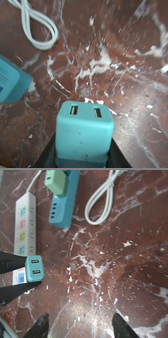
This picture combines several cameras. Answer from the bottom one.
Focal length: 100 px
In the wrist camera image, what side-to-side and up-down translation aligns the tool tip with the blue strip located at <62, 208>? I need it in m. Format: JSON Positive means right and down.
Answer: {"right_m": -0.037, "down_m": -0.081}
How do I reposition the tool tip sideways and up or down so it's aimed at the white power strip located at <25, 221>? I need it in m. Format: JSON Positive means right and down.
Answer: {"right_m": -0.165, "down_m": -0.046}
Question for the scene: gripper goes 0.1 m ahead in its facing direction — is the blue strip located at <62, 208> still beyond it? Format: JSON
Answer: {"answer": true}
